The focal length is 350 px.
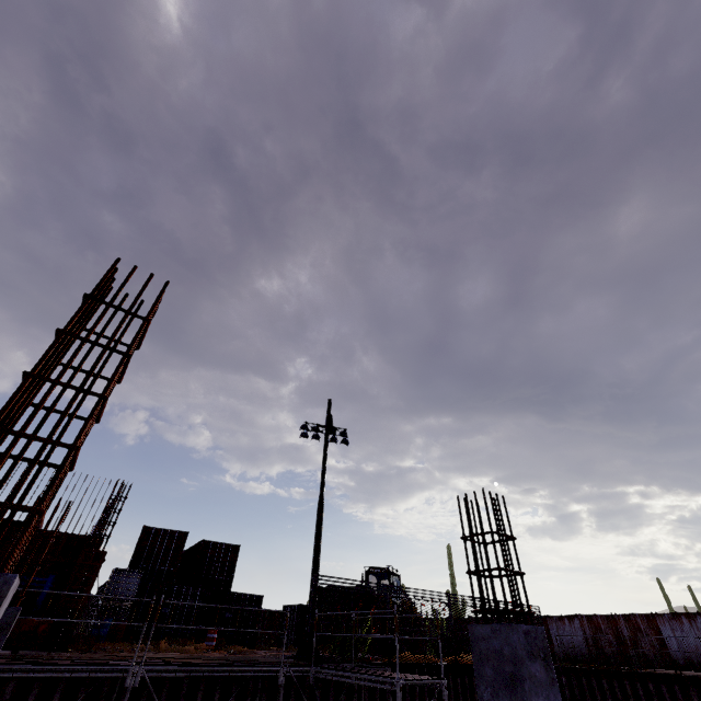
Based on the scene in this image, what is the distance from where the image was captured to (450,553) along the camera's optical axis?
128ft

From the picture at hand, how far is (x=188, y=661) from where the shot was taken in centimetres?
977

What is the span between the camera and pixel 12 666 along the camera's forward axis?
24.1 feet

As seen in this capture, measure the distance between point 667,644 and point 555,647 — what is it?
19.5 ft

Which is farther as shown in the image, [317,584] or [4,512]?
[317,584]

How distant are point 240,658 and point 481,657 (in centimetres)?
1107

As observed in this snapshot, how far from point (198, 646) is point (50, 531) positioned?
8036 mm

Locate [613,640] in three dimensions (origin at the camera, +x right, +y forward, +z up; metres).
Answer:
(14.47, 19.25, -15.91)

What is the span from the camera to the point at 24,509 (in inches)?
81.0

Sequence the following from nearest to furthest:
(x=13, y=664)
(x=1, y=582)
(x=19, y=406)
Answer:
(x=1, y=582) → (x=19, y=406) → (x=13, y=664)

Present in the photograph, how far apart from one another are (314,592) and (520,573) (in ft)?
42.3

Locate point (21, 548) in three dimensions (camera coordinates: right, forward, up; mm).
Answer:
(-2062, 2195, -1238)

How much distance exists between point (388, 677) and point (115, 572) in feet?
46.1

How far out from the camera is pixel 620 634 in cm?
1914

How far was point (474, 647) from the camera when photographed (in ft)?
13.2

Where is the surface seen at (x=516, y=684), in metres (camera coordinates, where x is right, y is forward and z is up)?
(1.68, 3.56, -3.39)

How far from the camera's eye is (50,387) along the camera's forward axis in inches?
96.9

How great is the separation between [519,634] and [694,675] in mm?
21560

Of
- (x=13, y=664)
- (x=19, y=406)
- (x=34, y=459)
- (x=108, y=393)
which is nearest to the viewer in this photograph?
(x=34, y=459)

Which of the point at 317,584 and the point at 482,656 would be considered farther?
the point at 317,584

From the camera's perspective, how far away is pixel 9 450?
2168 mm

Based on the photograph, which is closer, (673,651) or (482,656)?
(482,656)

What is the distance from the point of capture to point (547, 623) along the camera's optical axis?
72.2ft
